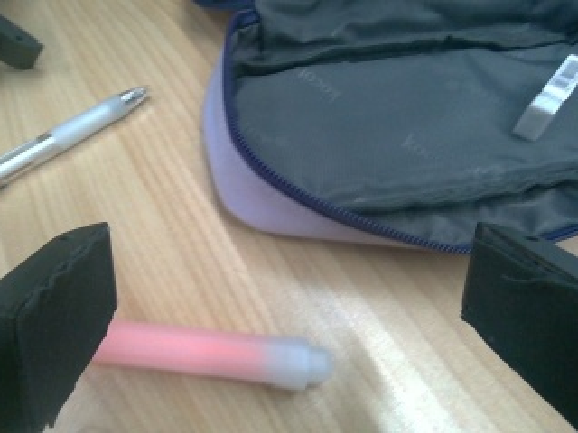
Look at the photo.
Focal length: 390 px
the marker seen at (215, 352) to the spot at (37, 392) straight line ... 67mm
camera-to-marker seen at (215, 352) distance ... 123mm
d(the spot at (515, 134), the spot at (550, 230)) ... 61mm
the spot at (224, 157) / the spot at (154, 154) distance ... 53mm
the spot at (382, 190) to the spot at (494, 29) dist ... 131mm
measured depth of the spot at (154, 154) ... 185mm
